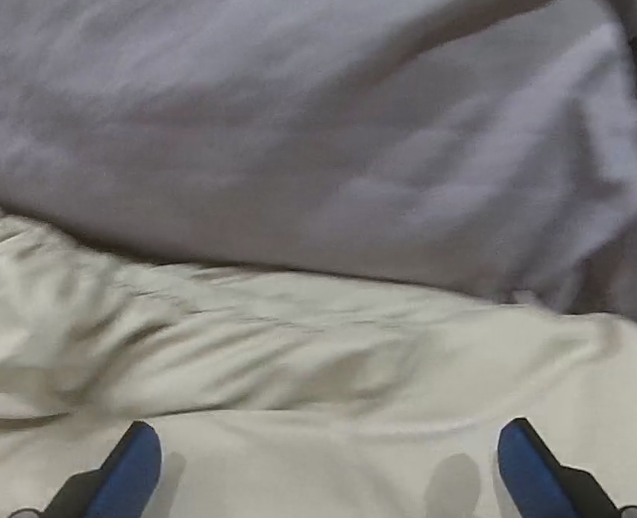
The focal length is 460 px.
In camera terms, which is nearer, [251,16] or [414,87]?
[251,16]

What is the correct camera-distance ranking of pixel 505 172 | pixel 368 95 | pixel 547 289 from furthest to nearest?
pixel 547 289 → pixel 505 172 → pixel 368 95

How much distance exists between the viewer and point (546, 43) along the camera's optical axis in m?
0.15

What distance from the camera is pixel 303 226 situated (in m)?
0.16

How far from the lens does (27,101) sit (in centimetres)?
11.5

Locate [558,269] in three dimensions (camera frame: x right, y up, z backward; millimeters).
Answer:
(121, -3, -210)

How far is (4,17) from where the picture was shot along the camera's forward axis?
0.10m

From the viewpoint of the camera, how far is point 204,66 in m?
0.12

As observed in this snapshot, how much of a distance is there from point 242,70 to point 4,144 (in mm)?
81

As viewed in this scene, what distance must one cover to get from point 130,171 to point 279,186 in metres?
0.05

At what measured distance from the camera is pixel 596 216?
189mm

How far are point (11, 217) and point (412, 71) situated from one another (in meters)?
0.14

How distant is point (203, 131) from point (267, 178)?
0.03 meters

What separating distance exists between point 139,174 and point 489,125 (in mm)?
122

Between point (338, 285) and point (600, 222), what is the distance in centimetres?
13.1

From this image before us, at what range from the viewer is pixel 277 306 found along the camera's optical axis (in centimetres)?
16.3

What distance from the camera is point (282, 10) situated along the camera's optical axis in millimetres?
116

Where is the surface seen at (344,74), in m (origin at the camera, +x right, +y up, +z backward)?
(0.008, 0.055, -0.129)

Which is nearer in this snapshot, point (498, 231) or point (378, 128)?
point (378, 128)

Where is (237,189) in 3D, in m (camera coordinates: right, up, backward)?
(-0.026, 0.022, -0.143)

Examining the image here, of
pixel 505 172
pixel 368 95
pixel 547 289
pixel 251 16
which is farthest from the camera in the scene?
pixel 547 289

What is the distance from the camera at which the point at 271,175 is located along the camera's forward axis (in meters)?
0.14

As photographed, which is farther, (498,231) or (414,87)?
(498,231)
